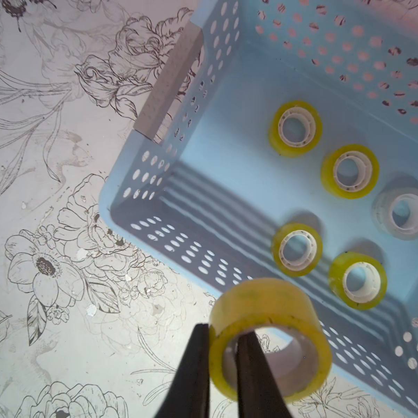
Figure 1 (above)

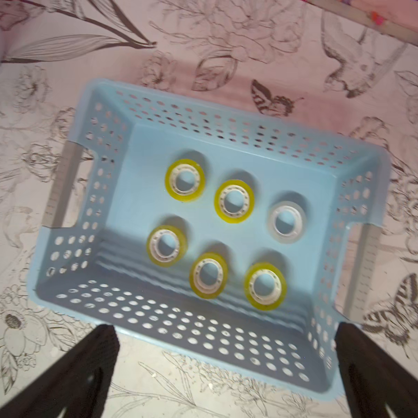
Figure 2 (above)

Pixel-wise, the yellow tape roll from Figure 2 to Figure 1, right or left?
right

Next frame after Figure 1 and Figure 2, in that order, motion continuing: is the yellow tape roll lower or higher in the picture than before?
lower

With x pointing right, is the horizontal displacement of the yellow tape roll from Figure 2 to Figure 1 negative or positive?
positive

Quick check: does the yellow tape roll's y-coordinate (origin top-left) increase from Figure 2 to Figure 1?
no

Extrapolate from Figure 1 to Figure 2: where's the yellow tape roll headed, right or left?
left

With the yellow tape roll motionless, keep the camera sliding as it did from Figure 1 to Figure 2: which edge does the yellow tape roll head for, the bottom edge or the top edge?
the bottom edge

